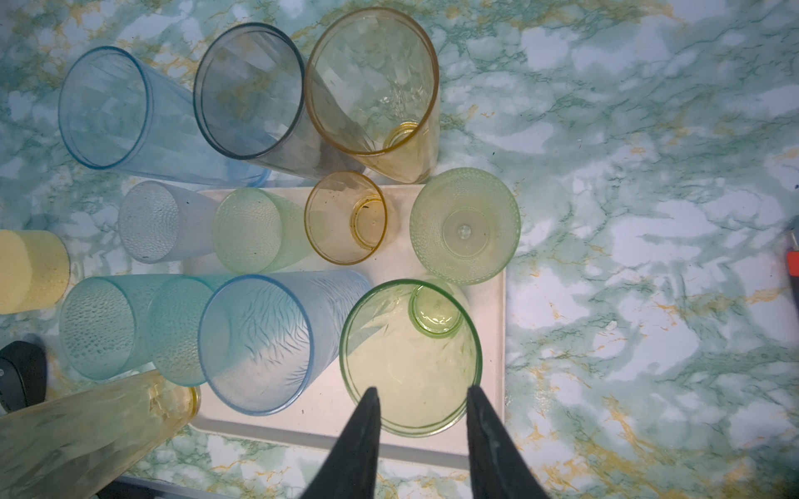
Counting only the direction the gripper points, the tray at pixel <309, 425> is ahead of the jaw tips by 137 millimeters.
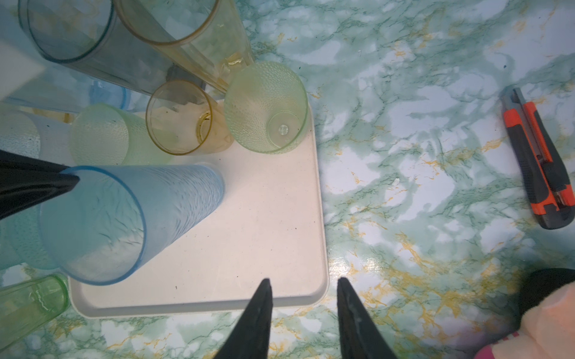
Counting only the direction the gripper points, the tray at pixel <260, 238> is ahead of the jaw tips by 151 millimeters.
